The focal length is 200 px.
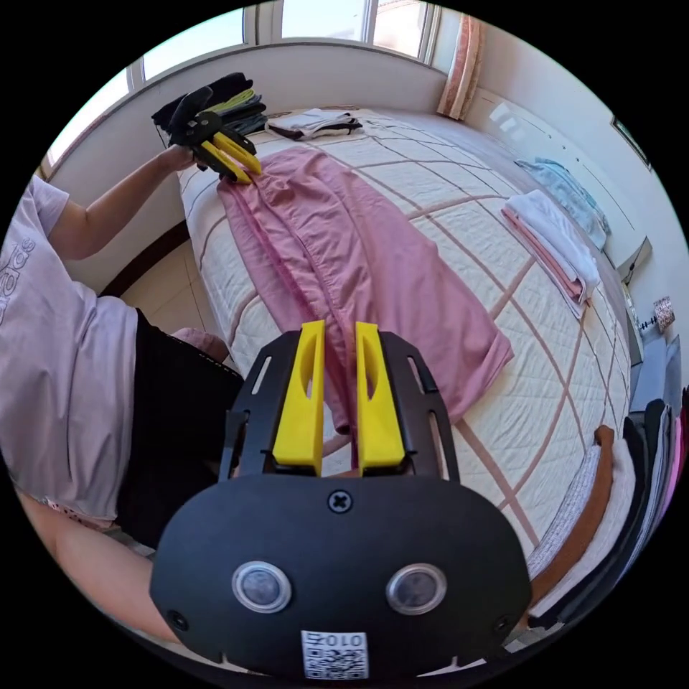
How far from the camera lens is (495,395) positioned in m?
0.204

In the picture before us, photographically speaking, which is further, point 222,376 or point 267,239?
point 222,376

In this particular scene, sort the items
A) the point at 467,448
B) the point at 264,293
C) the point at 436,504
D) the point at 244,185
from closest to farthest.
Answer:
the point at 436,504 < the point at 467,448 < the point at 264,293 < the point at 244,185

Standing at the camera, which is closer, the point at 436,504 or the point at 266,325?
the point at 436,504

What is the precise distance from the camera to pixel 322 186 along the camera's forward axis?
26.6 cm

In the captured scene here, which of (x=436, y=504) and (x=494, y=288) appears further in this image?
(x=494, y=288)

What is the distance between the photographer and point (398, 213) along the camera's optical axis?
0.256 meters

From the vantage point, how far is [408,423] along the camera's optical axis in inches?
2.75

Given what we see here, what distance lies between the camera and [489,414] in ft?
0.646

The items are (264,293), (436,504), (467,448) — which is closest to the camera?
(436,504)

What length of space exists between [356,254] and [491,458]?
298 mm

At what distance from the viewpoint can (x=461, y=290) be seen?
22.9cm

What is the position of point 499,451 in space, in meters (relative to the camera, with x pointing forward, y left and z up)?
(0.183, -0.188, -0.123)

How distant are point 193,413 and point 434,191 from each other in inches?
26.00

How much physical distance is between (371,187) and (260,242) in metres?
0.213

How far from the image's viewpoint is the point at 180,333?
0.483 meters

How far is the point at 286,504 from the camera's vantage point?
43 mm

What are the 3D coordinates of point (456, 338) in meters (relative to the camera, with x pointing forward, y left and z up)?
(0.203, -0.124, 0.013)

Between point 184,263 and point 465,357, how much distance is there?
1624 mm

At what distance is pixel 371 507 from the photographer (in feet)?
0.143

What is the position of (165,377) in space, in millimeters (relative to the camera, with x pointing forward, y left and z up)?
(264, 314, -46)

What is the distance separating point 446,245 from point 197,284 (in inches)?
51.15

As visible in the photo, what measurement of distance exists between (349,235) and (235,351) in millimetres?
236
